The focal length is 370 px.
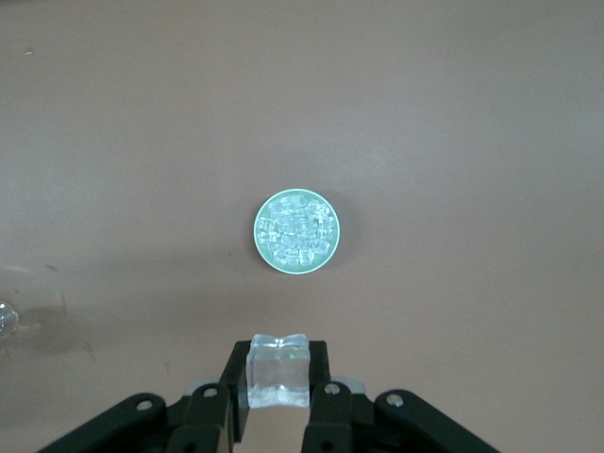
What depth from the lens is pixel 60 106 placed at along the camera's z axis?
0.59 meters

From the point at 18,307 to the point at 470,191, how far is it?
80.1 centimetres

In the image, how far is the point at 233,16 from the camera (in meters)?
0.58

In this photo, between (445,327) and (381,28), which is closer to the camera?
(381,28)

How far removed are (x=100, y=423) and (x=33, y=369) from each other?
2.318 ft

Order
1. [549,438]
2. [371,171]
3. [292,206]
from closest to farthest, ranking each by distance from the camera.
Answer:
1. [292,206]
2. [371,171]
3. [549,438]

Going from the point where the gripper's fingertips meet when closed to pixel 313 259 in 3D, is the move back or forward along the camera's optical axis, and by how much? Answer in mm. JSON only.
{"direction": "forward", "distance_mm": 417}

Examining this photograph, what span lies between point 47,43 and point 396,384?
82.0 cm

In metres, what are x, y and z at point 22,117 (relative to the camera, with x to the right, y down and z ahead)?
(-0.464, -0.182, 0.595)

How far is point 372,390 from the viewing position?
25.54 inches

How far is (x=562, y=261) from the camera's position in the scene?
632 millimetres

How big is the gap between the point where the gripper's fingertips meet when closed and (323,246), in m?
0.42

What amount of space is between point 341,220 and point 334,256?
62mm

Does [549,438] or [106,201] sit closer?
[106,201]

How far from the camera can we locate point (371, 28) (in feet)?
1.94

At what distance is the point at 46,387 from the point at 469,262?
0.77 meters

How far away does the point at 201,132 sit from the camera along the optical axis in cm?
60.2

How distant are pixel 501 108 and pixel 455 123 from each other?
3.22 inches

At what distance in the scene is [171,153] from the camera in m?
0.60

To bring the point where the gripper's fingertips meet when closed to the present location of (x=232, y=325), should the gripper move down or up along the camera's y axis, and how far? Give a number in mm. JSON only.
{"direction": "down", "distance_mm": 109}

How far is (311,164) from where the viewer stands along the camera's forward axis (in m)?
0.61

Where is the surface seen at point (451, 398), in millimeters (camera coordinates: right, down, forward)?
(266, 308, 653)

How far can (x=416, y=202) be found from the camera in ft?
2.03

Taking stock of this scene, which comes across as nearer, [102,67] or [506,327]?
[102,67]

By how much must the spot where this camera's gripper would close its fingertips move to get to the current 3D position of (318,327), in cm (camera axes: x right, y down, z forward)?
(3.6, 11.3, 47.3)

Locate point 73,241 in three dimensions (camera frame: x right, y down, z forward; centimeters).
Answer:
(-39.3, 2.2, 61.6)

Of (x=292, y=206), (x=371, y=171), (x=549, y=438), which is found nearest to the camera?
(x=292, y=206)
